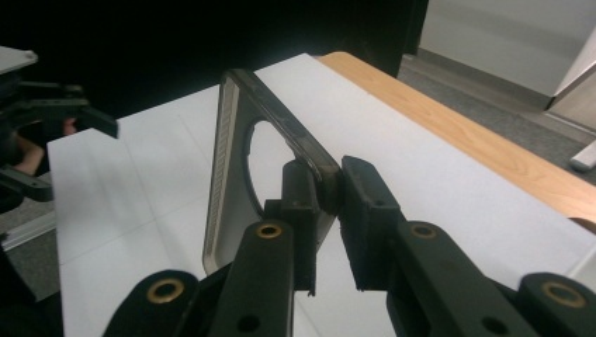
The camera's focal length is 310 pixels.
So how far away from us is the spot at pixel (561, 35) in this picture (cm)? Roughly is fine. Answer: 130 cm
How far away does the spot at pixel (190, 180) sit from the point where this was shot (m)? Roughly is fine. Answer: 0.42 m
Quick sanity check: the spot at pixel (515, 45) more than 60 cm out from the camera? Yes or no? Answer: Yes
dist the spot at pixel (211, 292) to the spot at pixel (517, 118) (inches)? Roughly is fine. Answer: 70 in
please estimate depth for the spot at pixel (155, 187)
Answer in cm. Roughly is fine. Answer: 41 cm
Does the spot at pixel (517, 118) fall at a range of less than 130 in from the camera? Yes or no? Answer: Yes
